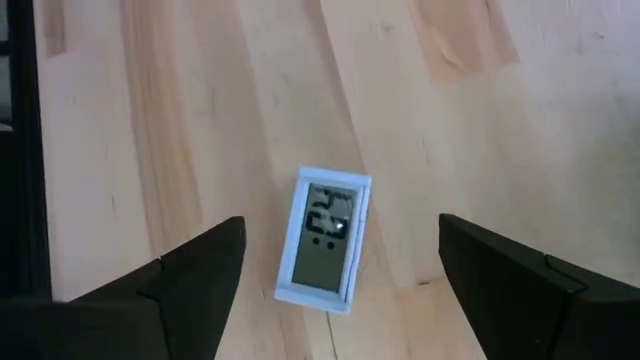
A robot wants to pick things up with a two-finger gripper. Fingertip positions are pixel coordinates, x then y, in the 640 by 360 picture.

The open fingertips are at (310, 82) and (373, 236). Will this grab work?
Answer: No

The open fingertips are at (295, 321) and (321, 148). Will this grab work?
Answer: Yes

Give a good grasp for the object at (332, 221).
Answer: [[272, 225], [386, 247]]

